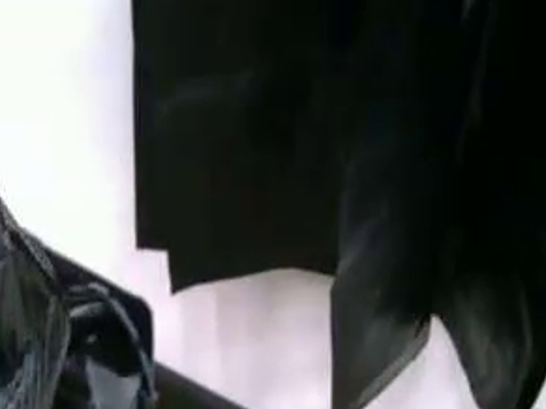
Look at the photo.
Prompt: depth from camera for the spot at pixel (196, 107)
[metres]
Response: 0.349 m.

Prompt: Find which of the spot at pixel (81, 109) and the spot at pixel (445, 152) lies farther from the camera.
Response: The spot at pixel (81, 109), it's more distant.

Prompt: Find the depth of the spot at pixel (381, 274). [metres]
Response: Its depth is about 0.316 m.

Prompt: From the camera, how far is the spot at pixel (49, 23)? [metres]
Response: 0.443 m from the camera.

